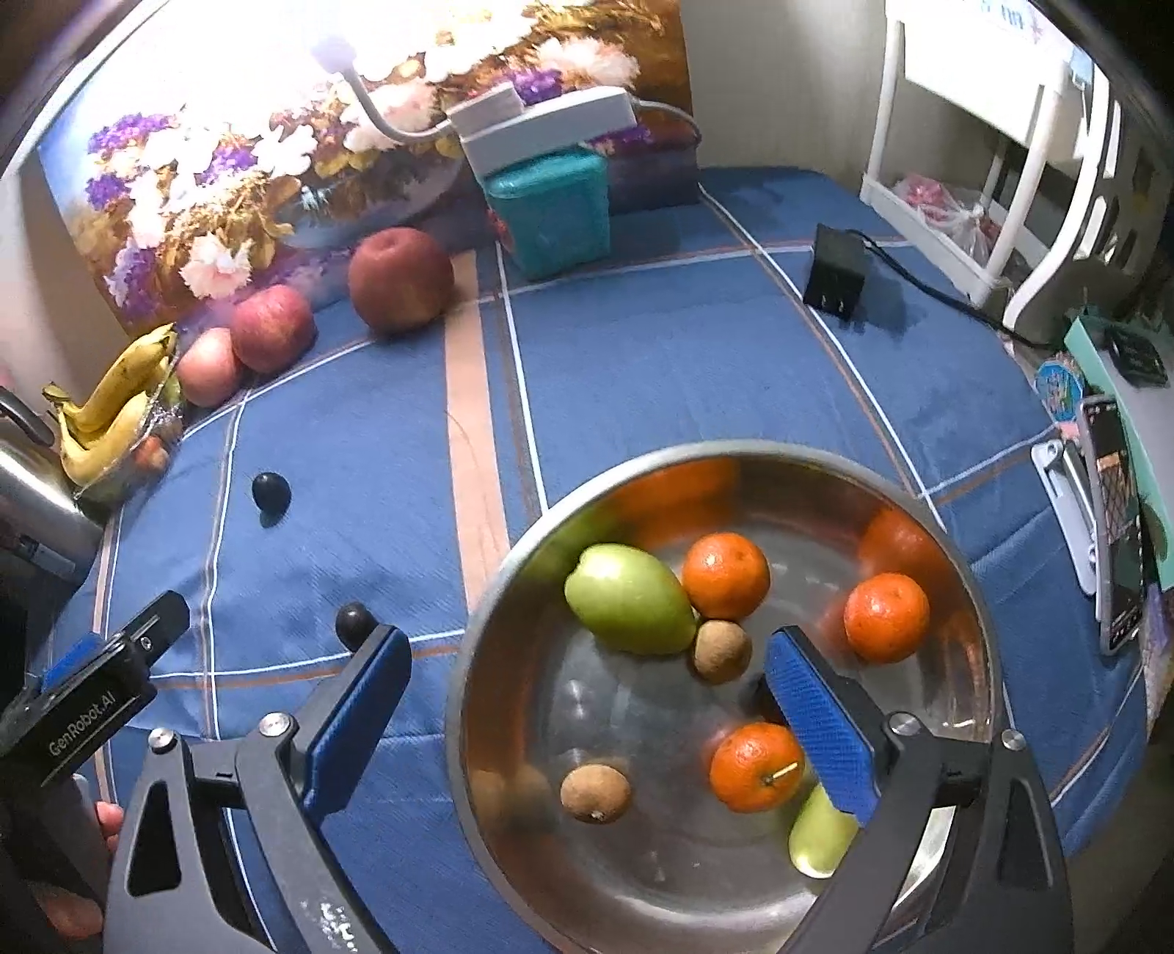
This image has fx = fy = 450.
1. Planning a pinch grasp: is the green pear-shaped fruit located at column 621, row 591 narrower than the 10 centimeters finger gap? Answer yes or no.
Yes
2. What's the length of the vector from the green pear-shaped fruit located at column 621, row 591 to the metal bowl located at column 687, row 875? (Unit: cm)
12.9
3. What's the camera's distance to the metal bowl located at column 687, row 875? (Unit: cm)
13.6
